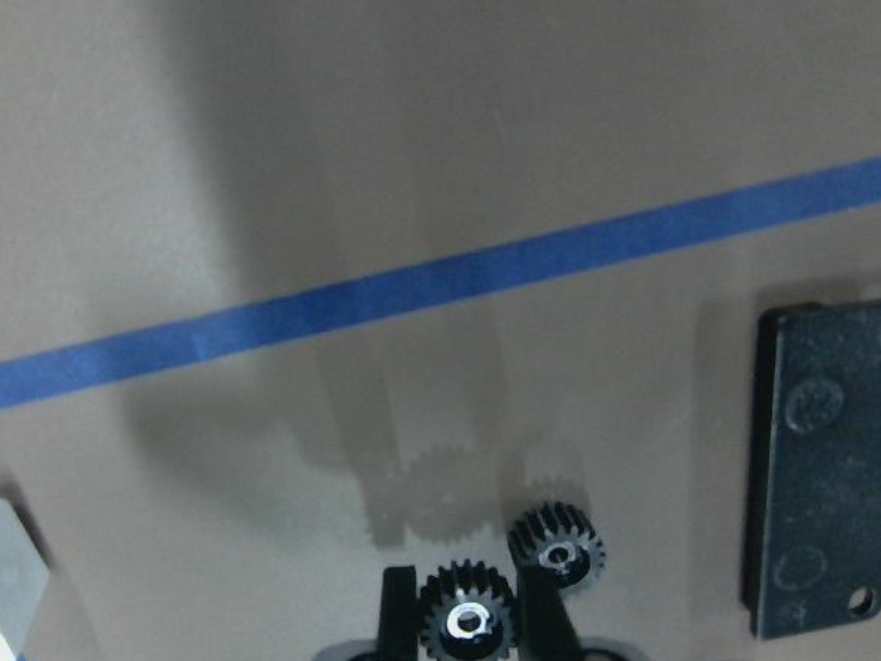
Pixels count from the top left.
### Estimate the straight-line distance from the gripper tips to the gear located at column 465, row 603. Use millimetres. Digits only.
11

